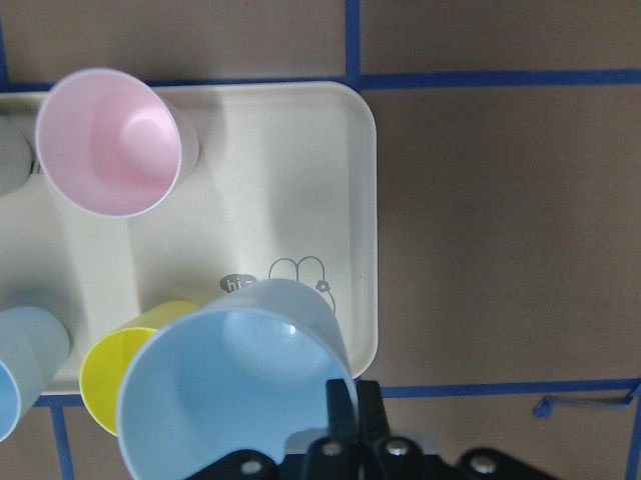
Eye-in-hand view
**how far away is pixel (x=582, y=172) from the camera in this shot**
0.339 meters.

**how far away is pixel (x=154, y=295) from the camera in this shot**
0.352 meters.

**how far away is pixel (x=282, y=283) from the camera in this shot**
0.218 meters.

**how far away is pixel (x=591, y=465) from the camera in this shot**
0.394 meters.

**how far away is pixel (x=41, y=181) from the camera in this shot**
0.331 meters.

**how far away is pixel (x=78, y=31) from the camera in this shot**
0.311 meters.

